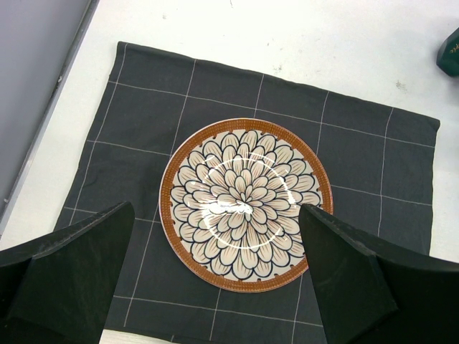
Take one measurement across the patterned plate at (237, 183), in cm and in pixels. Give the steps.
Real span ≈ 20.3 cm
Edge pixels: (208, 281), (278, 125)
Span in the image = √((278 − 208)² + (281 − 125)²) = 171 px
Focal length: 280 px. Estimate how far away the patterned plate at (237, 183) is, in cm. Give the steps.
Depth = focal length × real span / span in the image = 280 × 20.3 / 171 = 33.2 cm
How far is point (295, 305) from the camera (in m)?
0.331
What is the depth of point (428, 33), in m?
0.460
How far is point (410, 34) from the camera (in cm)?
45.6
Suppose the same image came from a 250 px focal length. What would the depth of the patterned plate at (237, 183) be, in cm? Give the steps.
Depth = focal length × real span / span in the image = 250 × 20.3 / 171 = 29.7 cm
